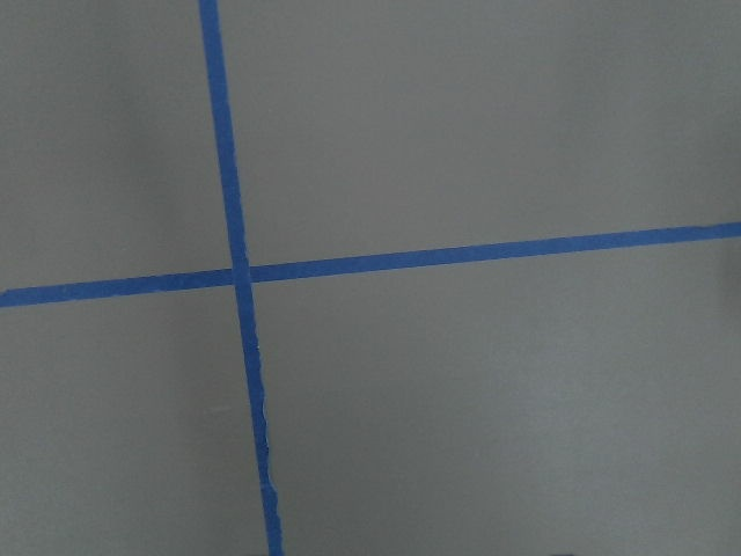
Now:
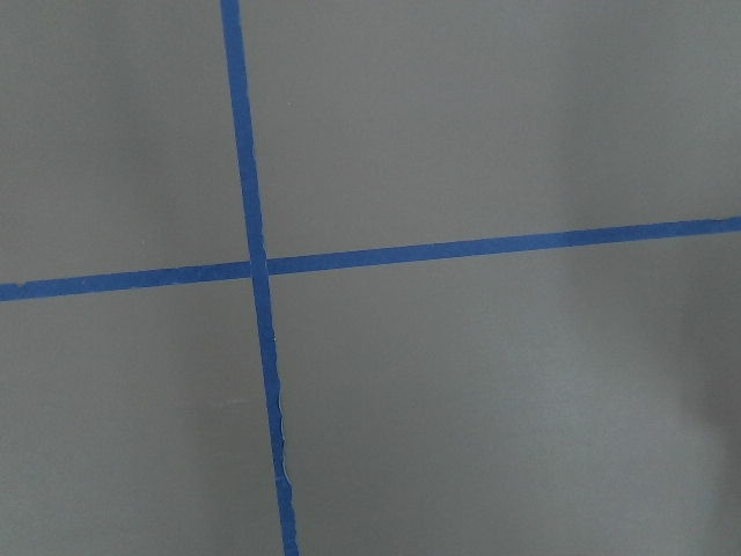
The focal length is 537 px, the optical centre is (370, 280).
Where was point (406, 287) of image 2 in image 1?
[390, 295]
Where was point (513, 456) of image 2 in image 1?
[499, 464]
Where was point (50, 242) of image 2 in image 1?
[30, 250]
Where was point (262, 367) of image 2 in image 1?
[245, 375]
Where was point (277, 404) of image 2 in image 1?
[260, 412]
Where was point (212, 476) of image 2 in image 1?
[196, 484]
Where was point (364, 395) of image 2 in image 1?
[348, 403]
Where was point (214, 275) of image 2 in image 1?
[196, 282]
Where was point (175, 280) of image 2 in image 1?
[157, 288]
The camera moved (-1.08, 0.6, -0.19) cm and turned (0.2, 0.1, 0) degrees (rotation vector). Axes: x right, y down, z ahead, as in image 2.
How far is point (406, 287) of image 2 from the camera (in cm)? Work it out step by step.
In image 1: (390, 295)
Lens distortion: small
Corrected for the turn = (390, 295) rotated by (-0.2, -0.1, 0) degrees = (389, 297)
Disparity in x = 389 - 406 = -17 px
Pixels from centre = 389 - 370 = 19 px
Depth = (focal length * move right - pixels from centre * move ahead) / disparity = (537 * (-1.08) - 19 * (-0.19)) / (-17) = (-579.96 - (-3.61)) / (-17) = -576.35 / (-17) = 33.9 cm
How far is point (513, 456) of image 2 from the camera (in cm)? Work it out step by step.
In image 1: (499, 464)
Lens distortion: small
Corrected for the turn = (499, 464) rotated by (-0.2, -0.1, 0) degrees = (498, 466)
Disparity in x = 498 - 513 = -15 px
Pixels from centre = 498 - 370 = 128 px
Depth = (focal length * move right - pixels from centre * move ahead) / disparity = (537 * (-1.08) - 128 * (-0.19)) / (-15) = (-579.96 - (-24.32)) / (-15) = -555.64 / (-15) = 37.0 cm
